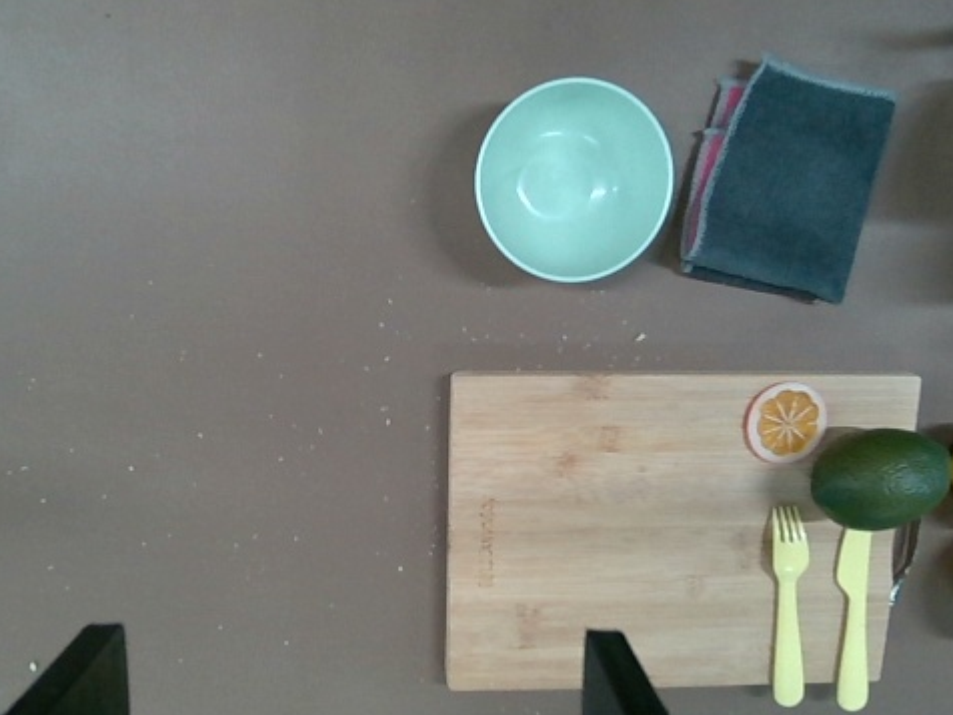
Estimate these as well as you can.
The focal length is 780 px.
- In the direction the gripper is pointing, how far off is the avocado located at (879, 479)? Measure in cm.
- 31.8 centimeters.
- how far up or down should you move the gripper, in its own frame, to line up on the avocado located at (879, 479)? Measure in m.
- Shift 0.050 meters down.
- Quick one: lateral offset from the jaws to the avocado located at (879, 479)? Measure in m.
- Something like 0.310 meters right.
